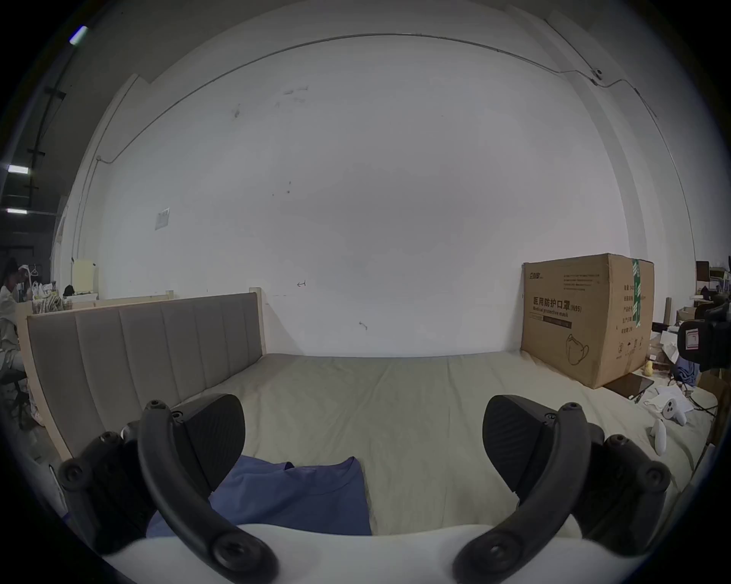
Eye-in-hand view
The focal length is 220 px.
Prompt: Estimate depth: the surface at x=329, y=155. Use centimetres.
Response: 110.5 cm

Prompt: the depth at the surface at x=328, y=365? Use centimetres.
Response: 99.7 cm

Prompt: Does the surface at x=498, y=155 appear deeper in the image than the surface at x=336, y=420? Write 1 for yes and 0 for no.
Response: 1

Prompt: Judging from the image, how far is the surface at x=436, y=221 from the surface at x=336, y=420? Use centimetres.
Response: 101.5 cm

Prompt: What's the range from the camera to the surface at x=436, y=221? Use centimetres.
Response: 106.7 cm

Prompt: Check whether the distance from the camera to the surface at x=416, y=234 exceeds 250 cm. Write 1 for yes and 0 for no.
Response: 0

